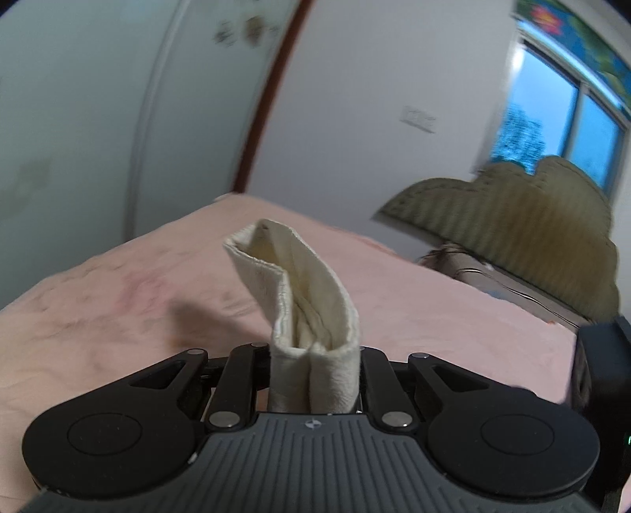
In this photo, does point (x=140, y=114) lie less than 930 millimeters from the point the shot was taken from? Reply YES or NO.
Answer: YES.
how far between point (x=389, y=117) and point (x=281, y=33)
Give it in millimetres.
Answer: 709
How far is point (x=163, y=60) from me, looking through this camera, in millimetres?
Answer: 583
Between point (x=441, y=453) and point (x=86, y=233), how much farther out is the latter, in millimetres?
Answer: 544
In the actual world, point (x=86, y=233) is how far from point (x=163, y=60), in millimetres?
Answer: 510
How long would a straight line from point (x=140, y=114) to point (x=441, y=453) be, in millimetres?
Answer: 880
